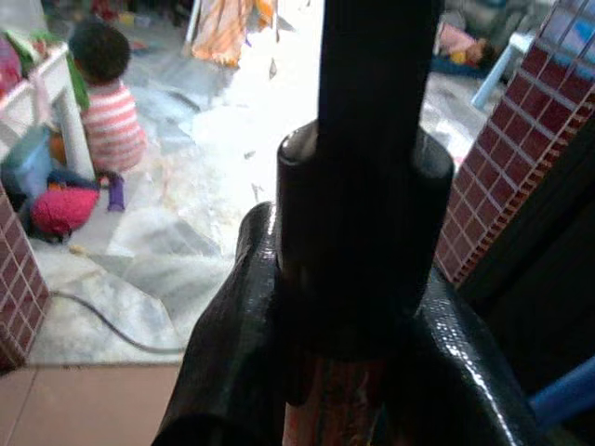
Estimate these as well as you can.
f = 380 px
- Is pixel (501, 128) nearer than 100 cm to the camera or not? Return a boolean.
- true
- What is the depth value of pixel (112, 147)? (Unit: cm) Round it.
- It's about 115 cm away.
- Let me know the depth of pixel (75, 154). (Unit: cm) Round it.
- Looks like 109 cm.
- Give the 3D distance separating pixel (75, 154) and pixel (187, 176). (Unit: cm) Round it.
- Just about 33 cm.
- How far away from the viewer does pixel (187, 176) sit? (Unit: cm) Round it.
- Pixel (187, 176) sits about 129 cm away.
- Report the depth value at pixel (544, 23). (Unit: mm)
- I'd estimate 635 mm.
